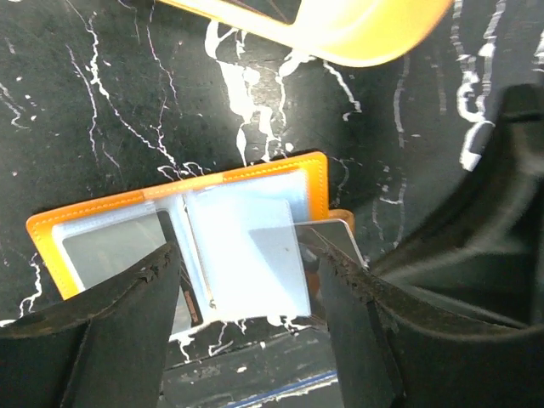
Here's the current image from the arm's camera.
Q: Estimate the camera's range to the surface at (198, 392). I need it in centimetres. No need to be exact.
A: Roughly 28 cm.
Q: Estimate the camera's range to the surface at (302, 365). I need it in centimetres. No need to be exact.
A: It's about 30 cm away.
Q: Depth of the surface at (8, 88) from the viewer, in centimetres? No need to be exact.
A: I'd estimate 15 cm.
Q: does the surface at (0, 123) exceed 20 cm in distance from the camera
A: No
